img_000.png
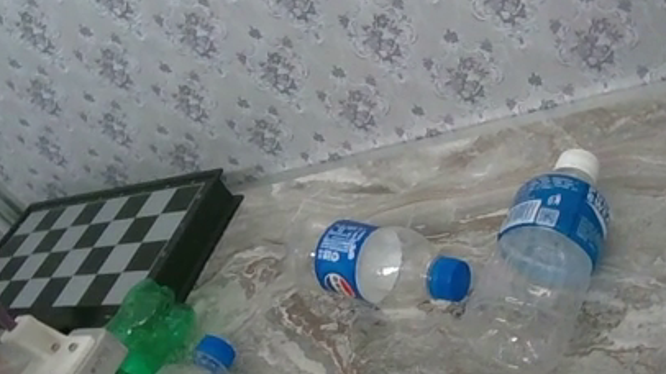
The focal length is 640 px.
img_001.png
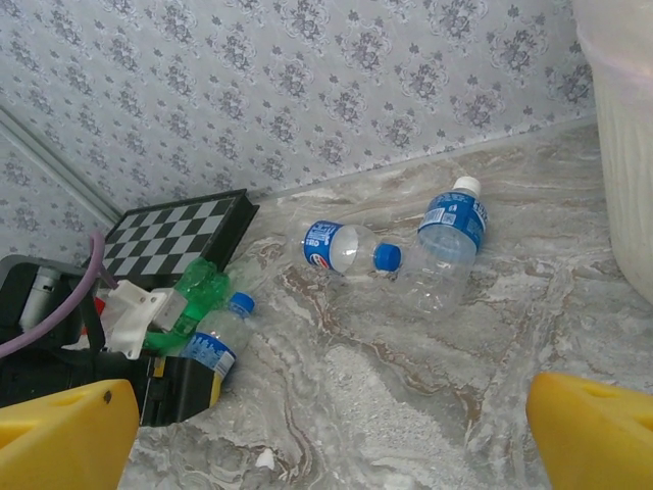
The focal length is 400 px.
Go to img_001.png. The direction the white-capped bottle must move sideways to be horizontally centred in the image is left.
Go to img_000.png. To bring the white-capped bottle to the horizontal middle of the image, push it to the left.
